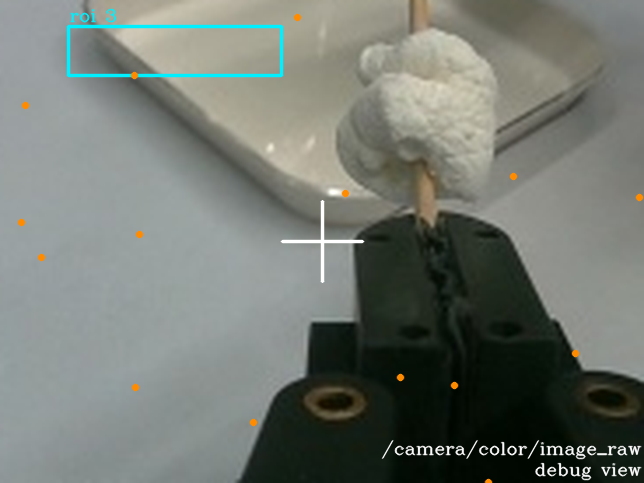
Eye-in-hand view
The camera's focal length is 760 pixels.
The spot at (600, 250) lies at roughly 23.1 centimeters from the camera.
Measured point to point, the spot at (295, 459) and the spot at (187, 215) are 17.1 centimeters apart.
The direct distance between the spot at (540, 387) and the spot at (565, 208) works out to 17.8 centimeters.
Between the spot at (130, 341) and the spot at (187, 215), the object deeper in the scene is the spot at (187, 215).
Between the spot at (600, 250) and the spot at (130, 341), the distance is 14.1 centimeters.
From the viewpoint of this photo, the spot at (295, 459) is 6.4 centimeters away.
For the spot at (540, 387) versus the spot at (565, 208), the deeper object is the spot at (565, 208).
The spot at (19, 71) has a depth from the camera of 27.3 centimeters.
